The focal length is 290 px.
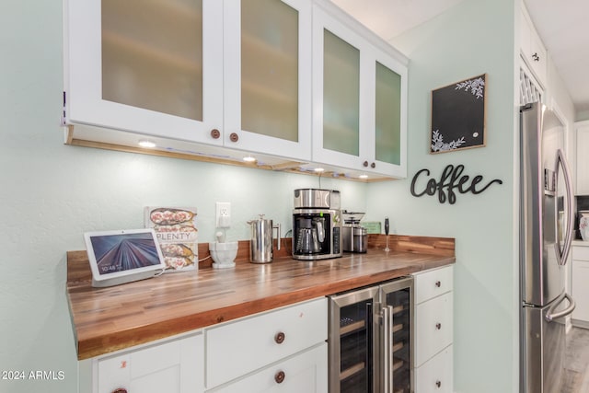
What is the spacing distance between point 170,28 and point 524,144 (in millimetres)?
1926

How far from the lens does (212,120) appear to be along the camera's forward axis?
1.18 metres

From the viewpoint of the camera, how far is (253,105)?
1.33 m

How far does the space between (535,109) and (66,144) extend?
2.33m

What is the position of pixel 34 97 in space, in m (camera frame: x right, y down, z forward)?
(-0.95, -0.36, 1.08)

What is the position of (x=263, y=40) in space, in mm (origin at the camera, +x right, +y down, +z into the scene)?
(-143, -724, 1362)

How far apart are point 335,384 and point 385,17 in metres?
2.26

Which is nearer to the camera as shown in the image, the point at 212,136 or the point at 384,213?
the point at 212,136

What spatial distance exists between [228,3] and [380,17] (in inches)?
51.8

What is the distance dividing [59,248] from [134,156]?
453 millimetres

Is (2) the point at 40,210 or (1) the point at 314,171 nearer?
(2) the point at 40,210

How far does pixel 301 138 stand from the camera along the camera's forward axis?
4.95 ft

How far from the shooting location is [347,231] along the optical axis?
2133 mm

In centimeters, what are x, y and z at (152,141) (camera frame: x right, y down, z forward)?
(-56, -22, 116)

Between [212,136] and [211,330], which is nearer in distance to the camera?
[211,330]

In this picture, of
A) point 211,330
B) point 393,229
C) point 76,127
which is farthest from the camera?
point 393,229

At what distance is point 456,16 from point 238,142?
180 cm

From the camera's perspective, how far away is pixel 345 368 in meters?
1.23

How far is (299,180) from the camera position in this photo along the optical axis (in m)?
1.96

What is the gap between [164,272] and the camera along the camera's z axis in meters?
1.29

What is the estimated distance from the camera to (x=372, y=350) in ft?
4.34

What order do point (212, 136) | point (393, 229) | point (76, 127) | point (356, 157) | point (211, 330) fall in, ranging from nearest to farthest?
1. point (211, 330)
2. point (76, 127)
3. point (212, 136)
4. point (356, 157)
5. point (393, 229)

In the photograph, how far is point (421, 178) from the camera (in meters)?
2.12
